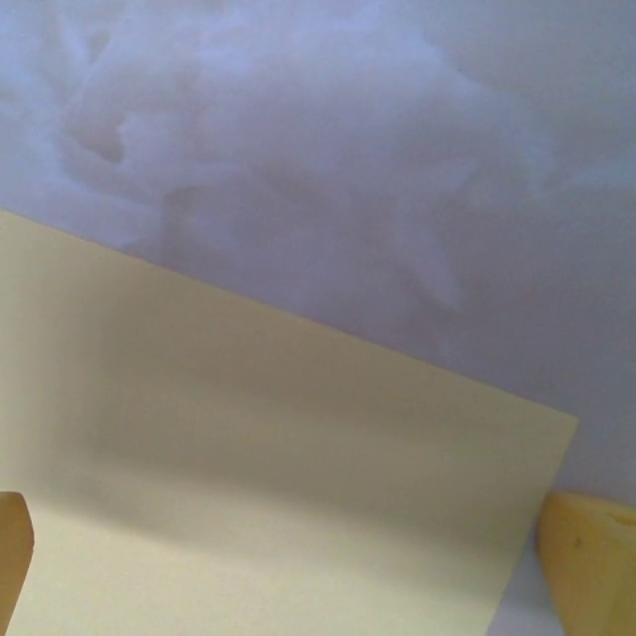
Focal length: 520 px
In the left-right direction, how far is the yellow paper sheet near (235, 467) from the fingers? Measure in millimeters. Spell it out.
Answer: left ten millimetres
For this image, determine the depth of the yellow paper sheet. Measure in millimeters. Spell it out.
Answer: one hundred four millimetres
